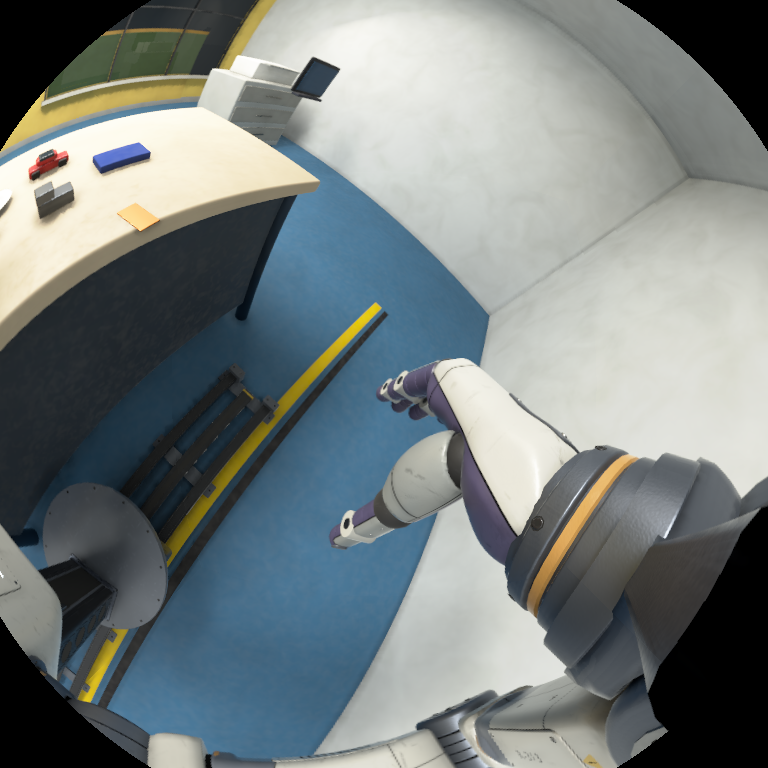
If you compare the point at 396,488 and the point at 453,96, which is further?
the point at 453,96

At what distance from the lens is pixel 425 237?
2868 mm

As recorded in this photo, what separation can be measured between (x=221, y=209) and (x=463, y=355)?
7.112ft

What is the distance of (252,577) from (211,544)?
0.20 m

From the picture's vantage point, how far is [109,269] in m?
0.31

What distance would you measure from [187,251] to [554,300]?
8.633 ft

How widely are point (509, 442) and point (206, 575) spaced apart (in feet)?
3.79

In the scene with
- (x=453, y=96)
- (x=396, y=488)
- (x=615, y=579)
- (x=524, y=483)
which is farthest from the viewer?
(x=453, y=96)

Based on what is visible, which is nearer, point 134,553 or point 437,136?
point 134,553

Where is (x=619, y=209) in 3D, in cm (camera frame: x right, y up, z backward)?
(246.4, 182.6, -162.7)

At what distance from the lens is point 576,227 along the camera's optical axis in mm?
2023

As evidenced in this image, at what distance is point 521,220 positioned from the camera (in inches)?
89.57

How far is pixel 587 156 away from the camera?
1.45m

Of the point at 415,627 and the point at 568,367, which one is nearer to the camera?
the point at 415,627

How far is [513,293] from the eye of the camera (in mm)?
2859

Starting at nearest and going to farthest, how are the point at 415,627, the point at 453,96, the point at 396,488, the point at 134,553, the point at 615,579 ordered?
the point at 615,579 → the point at 396,488 → the point at 134,553 → the point at 415,627 → the point at 453,96

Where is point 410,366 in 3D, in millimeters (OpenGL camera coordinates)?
(180, 119, -1827)

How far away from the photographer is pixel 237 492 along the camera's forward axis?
0.90 m

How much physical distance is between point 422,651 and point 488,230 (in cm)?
348.9

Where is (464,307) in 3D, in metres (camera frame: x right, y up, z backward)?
(0.884, 0.840, -2.802)

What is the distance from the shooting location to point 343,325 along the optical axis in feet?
5.30

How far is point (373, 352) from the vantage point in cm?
167.2

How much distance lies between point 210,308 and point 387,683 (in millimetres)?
1761
